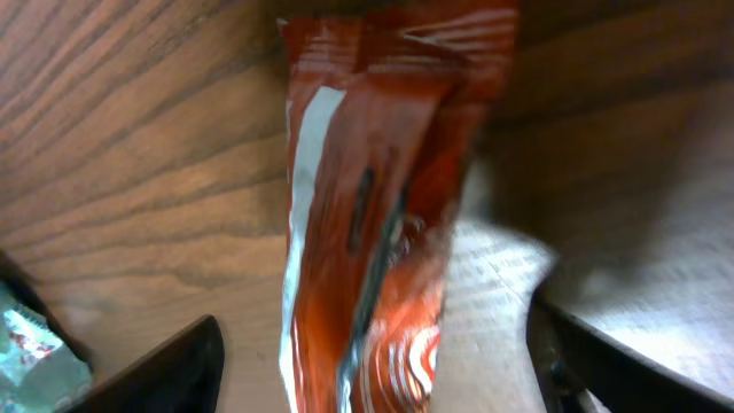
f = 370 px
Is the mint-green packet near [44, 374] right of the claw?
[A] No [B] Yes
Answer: [A] No
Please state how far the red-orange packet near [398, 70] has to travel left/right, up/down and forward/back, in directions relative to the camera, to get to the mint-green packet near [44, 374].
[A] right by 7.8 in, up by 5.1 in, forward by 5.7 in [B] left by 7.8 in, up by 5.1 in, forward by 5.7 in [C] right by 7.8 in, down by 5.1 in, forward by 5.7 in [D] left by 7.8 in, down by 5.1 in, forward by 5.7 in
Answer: [D] left by 7.8 in, down by 5.1 in, forward by 5.7 in
